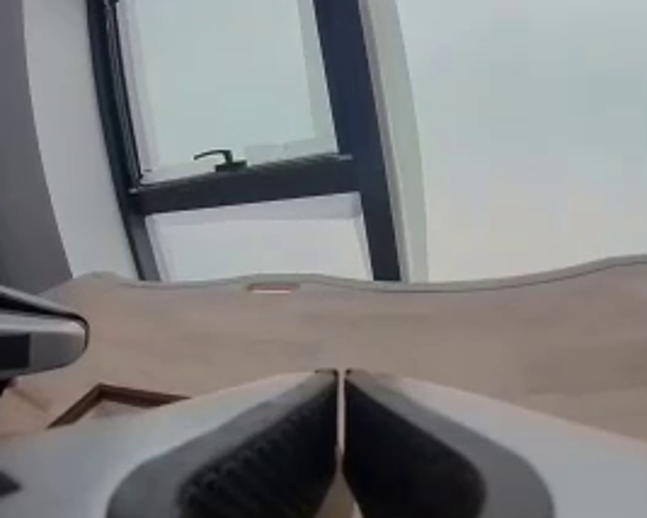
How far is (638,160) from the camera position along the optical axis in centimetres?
69.5

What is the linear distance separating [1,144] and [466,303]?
5.024 feet

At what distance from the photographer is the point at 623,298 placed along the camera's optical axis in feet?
1.272

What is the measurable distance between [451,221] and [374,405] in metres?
0.911

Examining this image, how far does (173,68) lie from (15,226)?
0.840 metres

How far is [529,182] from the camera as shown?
0.821 meters

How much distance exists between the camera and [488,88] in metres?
0.771

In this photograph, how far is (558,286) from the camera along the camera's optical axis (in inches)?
18.32

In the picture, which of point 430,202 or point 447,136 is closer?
point 447,136

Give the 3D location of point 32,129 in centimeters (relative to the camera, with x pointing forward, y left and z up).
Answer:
(92.6, 91.3, 36.5)

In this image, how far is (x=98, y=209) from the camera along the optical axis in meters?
1.144

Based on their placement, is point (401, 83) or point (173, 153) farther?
point (173, 153)

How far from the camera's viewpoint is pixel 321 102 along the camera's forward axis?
93.4 cm

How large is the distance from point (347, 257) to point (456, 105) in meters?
0.519

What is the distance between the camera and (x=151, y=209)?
1248 mm

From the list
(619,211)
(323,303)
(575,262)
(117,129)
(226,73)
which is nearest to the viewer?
(323,303)

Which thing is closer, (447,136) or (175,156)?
(447,136)

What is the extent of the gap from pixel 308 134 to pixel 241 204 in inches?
12.31

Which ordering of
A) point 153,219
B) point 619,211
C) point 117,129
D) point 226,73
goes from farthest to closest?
point 153,219 > point 117,129 > point 226,73 > point 619,211

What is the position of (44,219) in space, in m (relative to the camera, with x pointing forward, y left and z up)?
(1.038, 0.910, 0.099)

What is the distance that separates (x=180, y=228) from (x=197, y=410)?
4.208 feet

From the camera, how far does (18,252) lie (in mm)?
1206

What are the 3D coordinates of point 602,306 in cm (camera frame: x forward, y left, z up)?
(39.3, -34.4, -7.1)
